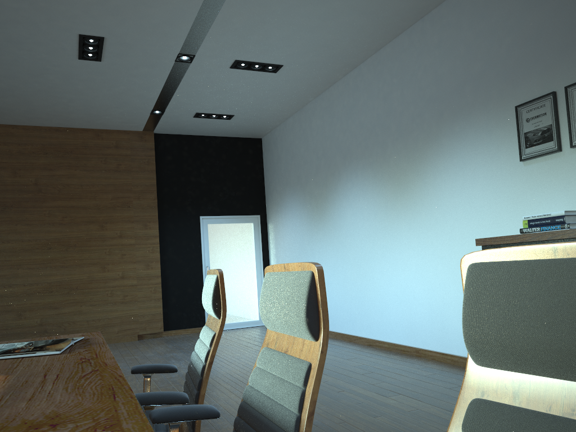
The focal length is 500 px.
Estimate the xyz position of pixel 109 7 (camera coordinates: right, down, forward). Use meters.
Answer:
(-1.72, -2.23, 4.81)

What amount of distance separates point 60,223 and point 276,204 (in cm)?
377

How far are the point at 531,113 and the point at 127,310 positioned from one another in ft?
22.8

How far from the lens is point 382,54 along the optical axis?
6122 mm

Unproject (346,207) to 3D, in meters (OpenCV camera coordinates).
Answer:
(0.83, -0.45, 7.04)

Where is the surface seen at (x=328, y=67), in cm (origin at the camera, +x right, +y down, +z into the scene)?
(53, -228, 660)

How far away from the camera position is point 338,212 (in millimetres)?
7262

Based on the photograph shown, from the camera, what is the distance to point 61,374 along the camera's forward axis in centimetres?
168

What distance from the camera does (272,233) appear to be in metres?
9.65

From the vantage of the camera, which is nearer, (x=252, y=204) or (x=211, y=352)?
(x=211, y=352)

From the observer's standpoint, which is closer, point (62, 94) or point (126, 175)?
point (62, 94)

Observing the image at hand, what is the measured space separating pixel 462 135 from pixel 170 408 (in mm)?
4239

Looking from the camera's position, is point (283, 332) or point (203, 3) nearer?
point (283, 332)

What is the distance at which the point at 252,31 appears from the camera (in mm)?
5481

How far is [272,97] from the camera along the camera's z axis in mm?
7640

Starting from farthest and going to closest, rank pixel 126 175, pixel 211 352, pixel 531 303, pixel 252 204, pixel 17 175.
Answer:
pixel 252 204, pixel 126 175, pixel 17 175, pixel 211 352, pixel 531 303

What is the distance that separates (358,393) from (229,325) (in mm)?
5477

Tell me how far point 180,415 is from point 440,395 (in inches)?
118

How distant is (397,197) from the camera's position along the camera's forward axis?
19.5 feet

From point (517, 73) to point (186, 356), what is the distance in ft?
16.6

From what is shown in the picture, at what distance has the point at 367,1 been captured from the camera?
5.01 meters

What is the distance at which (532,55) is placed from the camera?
4163 mm

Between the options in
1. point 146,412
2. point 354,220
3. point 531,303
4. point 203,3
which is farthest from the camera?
point 354,220
